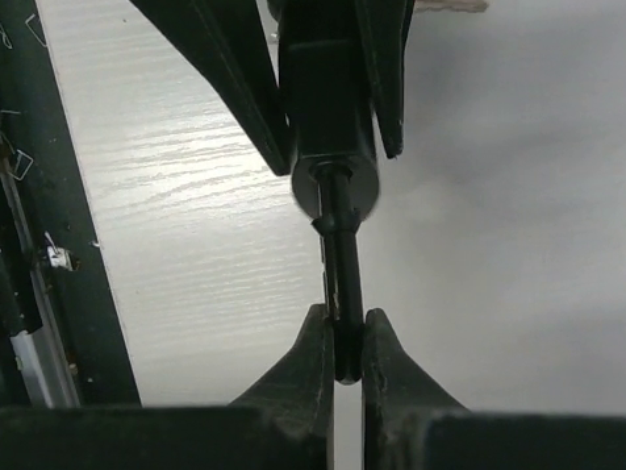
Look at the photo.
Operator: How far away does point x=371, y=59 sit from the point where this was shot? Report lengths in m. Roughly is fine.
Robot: 0.13 metres
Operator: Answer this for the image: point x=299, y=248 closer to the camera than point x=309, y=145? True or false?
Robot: false
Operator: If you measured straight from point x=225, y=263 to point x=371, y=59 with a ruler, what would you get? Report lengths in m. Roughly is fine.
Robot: 0.13 metres
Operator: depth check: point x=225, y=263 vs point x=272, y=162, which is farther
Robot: point x=225, y=263
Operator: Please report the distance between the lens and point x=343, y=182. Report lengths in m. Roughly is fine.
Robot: 0.13 metres
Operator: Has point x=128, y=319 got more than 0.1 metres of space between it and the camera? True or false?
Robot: true
